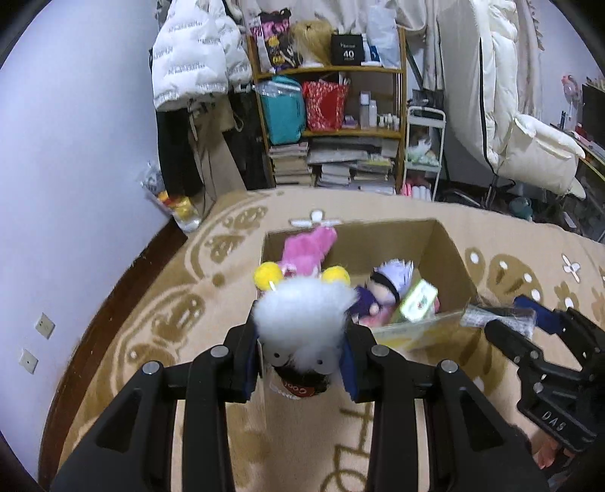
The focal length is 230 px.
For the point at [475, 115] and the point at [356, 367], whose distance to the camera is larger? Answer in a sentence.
Depth comparison of the point at [475, 115] and the point at [356, 367]: the farther is the point at [475, 115].
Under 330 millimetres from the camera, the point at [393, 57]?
no
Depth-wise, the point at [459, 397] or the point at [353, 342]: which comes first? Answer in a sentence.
Between the point at [459, 397] and the point at [353, 342], the one that comes first in depth is the point at [459, 397].
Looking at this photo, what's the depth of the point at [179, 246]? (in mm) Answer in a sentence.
The camera is separated from the point at [179, 246] by 1283 millimetres.
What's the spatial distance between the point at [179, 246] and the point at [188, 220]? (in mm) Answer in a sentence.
The point at [179, 246] and the point at [188, 220] are 244 millimetres apart.
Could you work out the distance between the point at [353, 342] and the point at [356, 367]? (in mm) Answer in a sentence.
The distance of the point at [353, 342] from the point at [356, 367] is about 15 millimetres.
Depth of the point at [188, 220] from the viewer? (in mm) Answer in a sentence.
The point at [188, 220] has a depth from the camera of 1134 millimetres.
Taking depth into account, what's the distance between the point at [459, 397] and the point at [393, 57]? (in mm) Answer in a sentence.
The estimated distance from the point at [393, 57] to the point at [459, 397] is 1138 millimetres.
